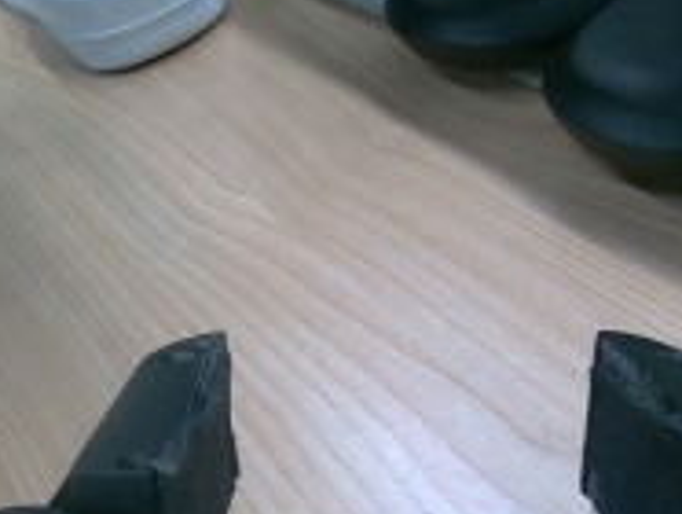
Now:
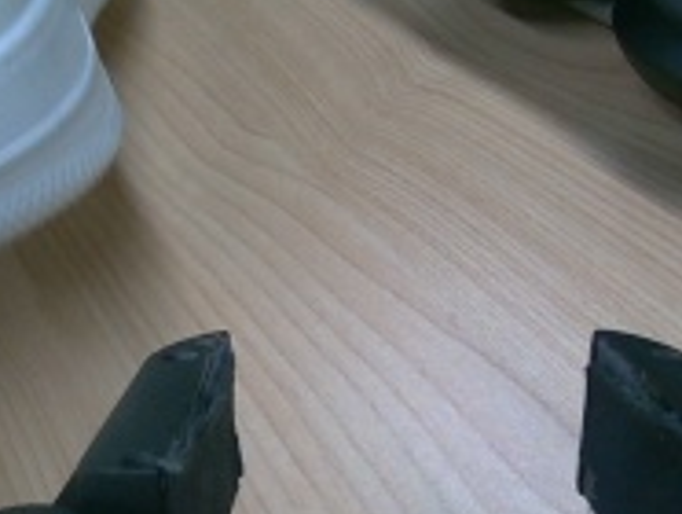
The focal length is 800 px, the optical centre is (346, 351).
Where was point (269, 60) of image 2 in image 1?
[245, 127]
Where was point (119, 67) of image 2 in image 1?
[110, 136]
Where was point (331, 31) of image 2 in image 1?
[300, 100]
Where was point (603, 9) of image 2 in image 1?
[535, 77]
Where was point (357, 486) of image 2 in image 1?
[337, 488]
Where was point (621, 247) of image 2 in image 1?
[558, 278]
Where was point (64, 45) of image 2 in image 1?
moved
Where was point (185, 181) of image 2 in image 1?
[172, 234]
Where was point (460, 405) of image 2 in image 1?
[424, 416]
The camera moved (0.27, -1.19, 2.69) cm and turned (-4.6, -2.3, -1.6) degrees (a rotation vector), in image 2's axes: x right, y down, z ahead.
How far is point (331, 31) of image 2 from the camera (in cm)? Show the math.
Same point in image 1: (300, 100)
Lens distortion: small
Corrected for the turn = (300, 100) rotated by (4.6, 2.3, 1.6) degrees = (339, 27)
Shift in x = 339 - 331 = 8 px, too small to triangulate
Depth by eye ≈ 29.2 cm
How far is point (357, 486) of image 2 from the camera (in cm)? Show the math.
Same point in image 1: (337, 488)
Lens distortion: small
Corrected for the turn = (337, 488) rotated by (4.6, 2.3, 1.6) degrees = (366, 423)
Shift in y = 423 - 486 = -63 px
Pixels from centre = 423 - 351 = 72 px
Depth = (focal length × move down - pixels from centre × move ahead) / shift = (800 × (-1.19) - 72 × 2.69) / (-63) = (-952 - 193.68) / (-63) = -1145.68 / (-63) = 18.2 cm
